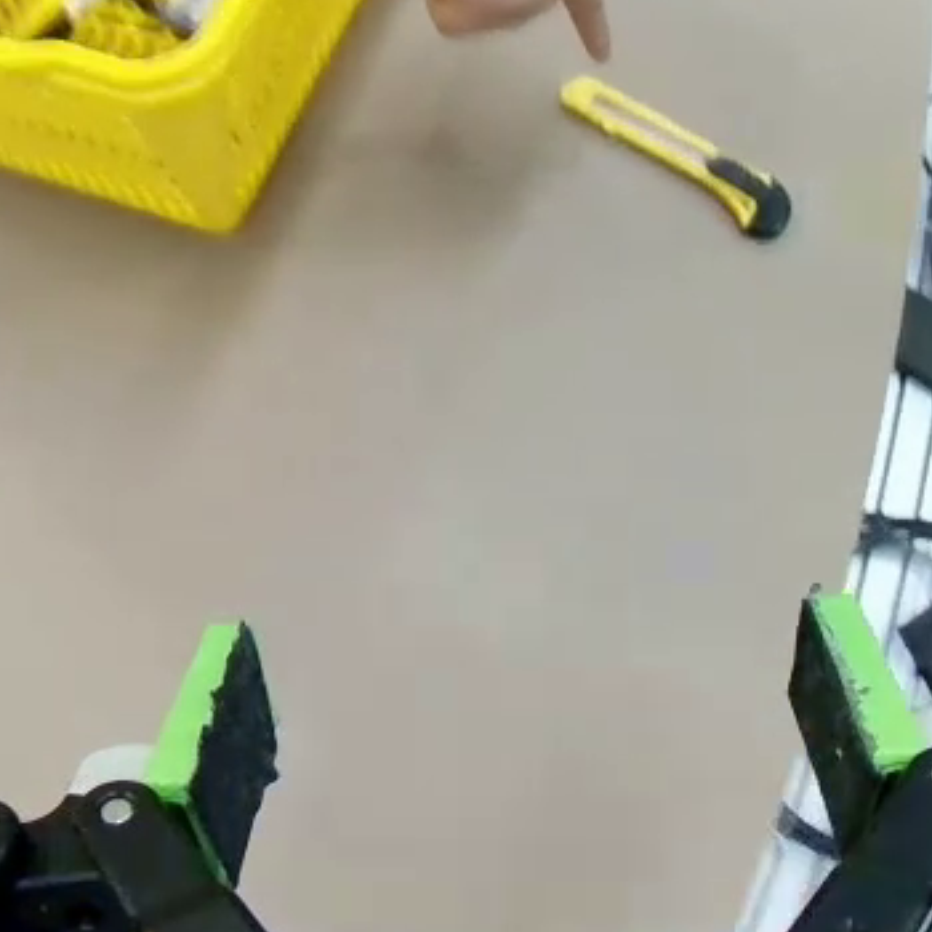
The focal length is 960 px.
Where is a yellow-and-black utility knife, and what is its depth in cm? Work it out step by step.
Pixel: (752, 195)
Endpoints: (576, 78), (786, 224)
Span in the image = sqrt((786 - 576)**2 + (224 - 78)**2) = 256 px
Real span ~ 14.1 cm
Depth = focal length * real span / span in the image = 960 * 14.1 / 256 = 52.9 cm
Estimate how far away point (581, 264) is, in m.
0.49
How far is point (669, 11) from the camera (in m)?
0.56
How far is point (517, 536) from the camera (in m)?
0.44
